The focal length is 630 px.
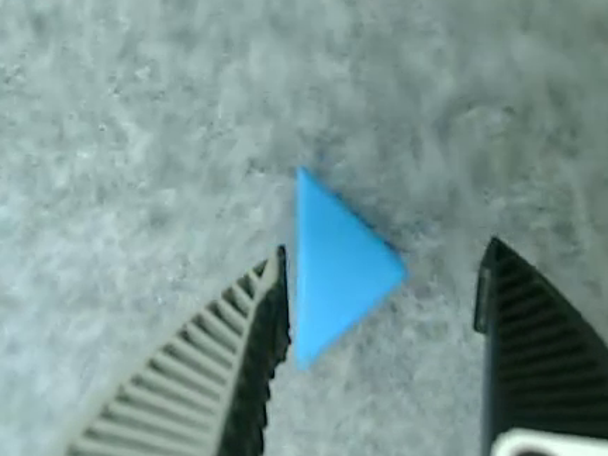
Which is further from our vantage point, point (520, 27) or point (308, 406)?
point (308, 406)

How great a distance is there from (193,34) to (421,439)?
0.110m

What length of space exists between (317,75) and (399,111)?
0.063 ft

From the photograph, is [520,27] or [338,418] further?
[338,418]

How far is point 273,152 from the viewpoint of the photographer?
0.140m

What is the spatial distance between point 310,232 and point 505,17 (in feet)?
0.199

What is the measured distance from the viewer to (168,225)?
0.148 meters

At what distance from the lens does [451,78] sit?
5.16 inches

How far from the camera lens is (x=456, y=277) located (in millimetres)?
145

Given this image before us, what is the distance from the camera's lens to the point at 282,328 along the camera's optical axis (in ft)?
0.391

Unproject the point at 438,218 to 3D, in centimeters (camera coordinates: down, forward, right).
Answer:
(-0.2, 14.1, 3.0)

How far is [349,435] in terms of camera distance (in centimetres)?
16.0

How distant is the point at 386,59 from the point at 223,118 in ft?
0.123

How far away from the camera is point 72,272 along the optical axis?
15.4 cm

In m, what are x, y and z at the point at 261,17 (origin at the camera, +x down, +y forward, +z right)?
(-0.044, 0.132, -0.009)

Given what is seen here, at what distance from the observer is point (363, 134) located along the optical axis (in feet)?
0.448
